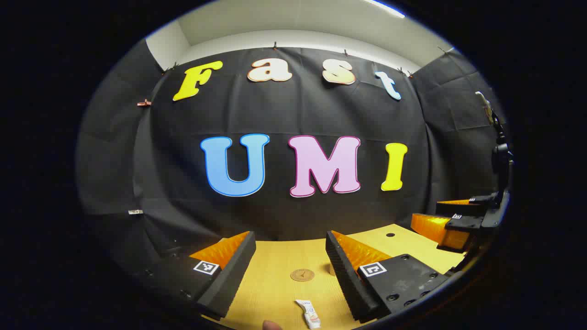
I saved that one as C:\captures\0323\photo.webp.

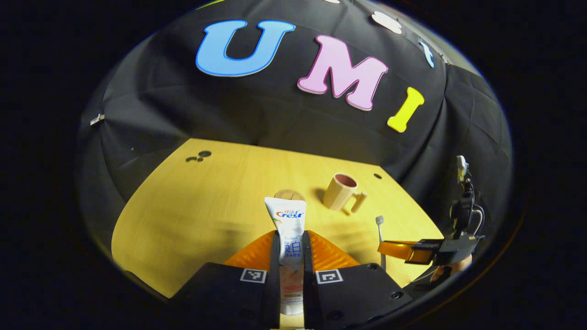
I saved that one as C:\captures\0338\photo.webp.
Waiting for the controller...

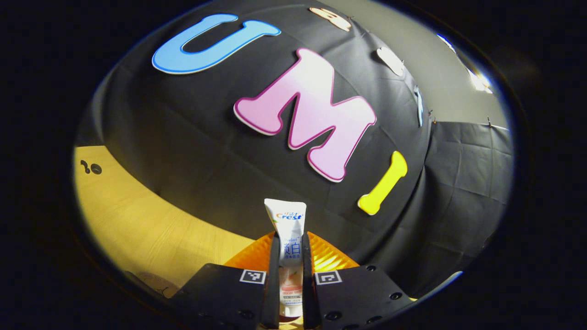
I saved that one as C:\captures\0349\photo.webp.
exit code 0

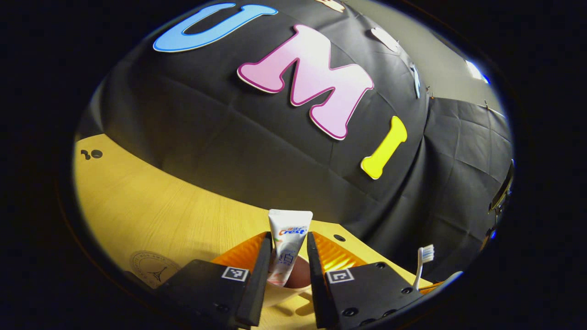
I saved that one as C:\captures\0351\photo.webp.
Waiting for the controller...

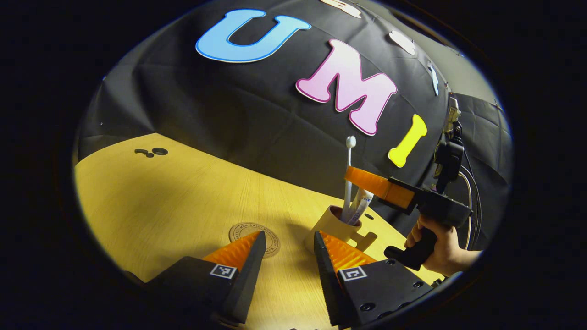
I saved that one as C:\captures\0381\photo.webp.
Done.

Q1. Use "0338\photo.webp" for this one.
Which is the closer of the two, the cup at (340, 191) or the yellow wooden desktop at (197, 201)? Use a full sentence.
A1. Of the cup at (340, 191) and the yellow wooden desktop at (197, 201), the shallower in depth is the yellow wooden desktop.

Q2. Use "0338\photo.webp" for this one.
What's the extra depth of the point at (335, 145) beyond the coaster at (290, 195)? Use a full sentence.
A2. With the coaster at (290, 195) set to zero depth, the point at (335, 145) sits at 10 inches.

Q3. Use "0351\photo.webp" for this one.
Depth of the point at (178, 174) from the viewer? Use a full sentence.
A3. The point at (178, 174) sits 12 inches from the camera.

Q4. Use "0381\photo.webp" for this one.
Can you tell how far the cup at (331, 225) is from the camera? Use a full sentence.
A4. Measured from the camera, the cup at (331, 225) is 9 inches away.

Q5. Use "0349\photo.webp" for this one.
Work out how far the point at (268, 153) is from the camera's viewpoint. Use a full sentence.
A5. Looking through the camera, the point at (268, 153) is about 13 inches away.

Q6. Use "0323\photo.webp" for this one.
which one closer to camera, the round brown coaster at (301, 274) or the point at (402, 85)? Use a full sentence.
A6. Of the point at (402, 85) and the round brown coaster at (301, 274), the one nearer the lens is the round brown coaster at (301, 274).

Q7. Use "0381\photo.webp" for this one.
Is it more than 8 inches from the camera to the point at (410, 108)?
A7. yes

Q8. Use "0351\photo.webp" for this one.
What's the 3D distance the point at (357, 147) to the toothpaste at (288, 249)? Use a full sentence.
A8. As the crow flies, the point at (357, 147) to the toothpaste at (288, 249) is 17 inches.

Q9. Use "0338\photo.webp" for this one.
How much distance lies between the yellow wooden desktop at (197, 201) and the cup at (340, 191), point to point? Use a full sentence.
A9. Going straight from the yellow wooden desktop at (197, 201) to the cup at (340, 191) covers 15 inches.

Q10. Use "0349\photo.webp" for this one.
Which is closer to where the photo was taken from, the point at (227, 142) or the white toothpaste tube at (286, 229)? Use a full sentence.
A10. Between the white toothpaste tube at (286, 229) and the point at (227, 142), the nearer to the camera turns out to be the white toothpaste tube at (286, 229).

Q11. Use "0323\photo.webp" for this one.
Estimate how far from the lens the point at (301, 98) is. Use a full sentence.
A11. The image puts the point at (301, 98) at a depth of 26 inches.

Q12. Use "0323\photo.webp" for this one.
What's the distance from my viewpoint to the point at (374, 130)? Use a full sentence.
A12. From the look of it, the point at (374, 130) is 27 inches from the camera.

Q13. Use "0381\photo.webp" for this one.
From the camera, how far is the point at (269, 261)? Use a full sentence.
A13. The camera sees the point at (269, 261) at a depth of 7 inches.

